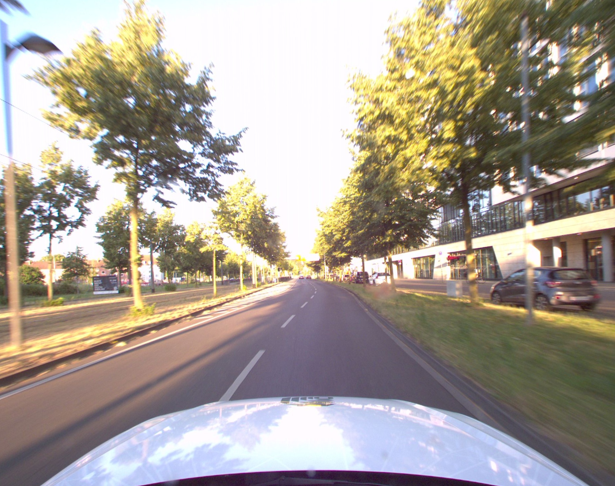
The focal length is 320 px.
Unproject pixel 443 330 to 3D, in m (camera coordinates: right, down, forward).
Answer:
(2.75, 1.77, 6.46)

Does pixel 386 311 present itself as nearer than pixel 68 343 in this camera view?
No

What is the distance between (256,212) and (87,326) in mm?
22310

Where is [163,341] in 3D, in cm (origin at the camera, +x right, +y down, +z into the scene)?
(-343, 232, 740)

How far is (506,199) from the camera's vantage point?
27293mm

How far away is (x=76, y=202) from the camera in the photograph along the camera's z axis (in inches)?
914

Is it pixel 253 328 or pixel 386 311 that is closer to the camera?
pixel 253 328

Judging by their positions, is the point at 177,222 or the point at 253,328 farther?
the point at 177,222

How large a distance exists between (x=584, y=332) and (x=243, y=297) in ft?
63.6

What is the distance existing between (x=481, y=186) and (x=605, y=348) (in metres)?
7.97

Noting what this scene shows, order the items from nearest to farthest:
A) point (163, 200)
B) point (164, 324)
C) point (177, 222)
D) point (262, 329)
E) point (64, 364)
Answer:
1. point (64, 364)
2. point (262, 329)
3. point (164, 324)
4. point (163, 200)
5. point (177, 222)

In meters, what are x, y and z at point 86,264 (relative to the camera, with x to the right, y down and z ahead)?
(-29.41, 2.94, 42.31)

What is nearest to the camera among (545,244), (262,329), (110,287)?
(262,329)

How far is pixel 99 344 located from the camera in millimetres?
6628

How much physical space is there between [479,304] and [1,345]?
43.4 ft

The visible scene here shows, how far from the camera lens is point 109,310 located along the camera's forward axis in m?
14.2

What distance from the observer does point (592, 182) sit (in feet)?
18.9

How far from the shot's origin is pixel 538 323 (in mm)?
6700

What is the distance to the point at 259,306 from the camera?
15.1 meters

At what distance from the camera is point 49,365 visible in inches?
206

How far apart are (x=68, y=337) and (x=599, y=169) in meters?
11.1

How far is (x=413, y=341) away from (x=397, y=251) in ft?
198

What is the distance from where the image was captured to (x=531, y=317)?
724cm
